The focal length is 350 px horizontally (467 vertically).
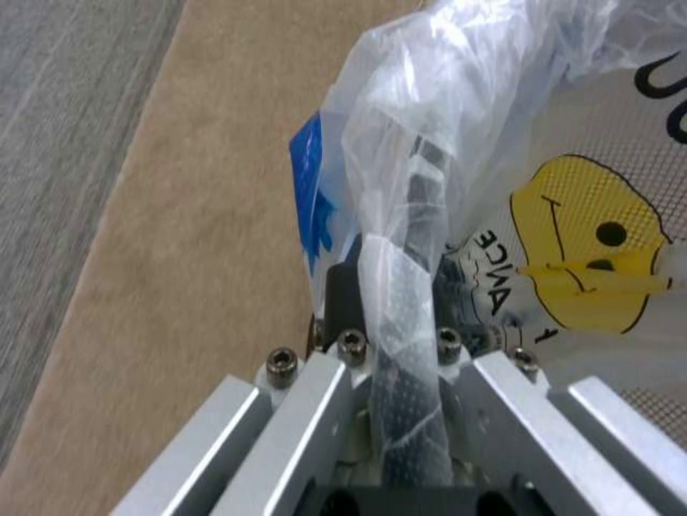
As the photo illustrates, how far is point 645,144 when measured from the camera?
0.165 metres

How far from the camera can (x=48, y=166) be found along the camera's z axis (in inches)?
18.18

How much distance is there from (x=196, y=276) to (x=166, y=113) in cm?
21.3

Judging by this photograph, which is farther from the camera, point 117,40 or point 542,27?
point 117,40

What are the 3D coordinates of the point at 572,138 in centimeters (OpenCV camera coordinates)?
(12.0, -4.8, 18.0)

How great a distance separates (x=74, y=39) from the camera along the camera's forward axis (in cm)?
54.9

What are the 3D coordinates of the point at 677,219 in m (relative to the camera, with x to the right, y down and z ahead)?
(0.167, -0.015, 0.172)

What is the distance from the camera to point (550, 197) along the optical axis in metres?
0.207

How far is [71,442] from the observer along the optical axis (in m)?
0.363

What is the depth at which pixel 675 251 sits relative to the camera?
0.177 meters

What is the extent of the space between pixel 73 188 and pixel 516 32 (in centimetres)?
53.8

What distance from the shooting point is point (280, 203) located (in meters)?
0.512

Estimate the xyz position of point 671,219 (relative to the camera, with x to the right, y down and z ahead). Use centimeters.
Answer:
(16.6, -1.6, 17.4)

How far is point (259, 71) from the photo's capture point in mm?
592

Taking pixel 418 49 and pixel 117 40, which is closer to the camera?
pixel 418 49

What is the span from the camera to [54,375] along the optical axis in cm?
37.9

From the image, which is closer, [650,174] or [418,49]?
[418,49]

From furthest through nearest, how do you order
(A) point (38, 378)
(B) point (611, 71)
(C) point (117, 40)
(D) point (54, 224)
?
1. (C) point (117, 40)
2. (D) point (54, 224)
3. (A) point (38, 378)
4. (B) point (611, 71)

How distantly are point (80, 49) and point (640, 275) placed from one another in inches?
28.57

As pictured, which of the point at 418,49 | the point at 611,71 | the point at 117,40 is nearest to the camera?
the point at 418,49

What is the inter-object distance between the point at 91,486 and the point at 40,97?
1.382 feet

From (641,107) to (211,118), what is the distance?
52.4cm

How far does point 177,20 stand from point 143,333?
16.95 inches
